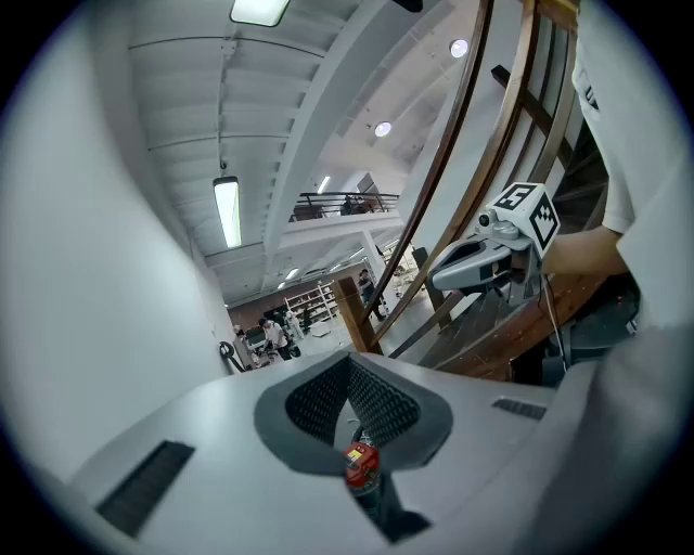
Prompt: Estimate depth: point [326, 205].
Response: Looks like 415 cm.

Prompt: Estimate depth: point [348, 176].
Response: Looks like 487 cm.

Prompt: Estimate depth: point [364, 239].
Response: Looks like 424 cm.

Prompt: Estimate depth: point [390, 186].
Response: Looks like 566 cm.

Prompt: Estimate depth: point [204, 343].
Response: Looks like 111 cm.

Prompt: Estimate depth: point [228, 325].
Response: Looks like 259 cm.

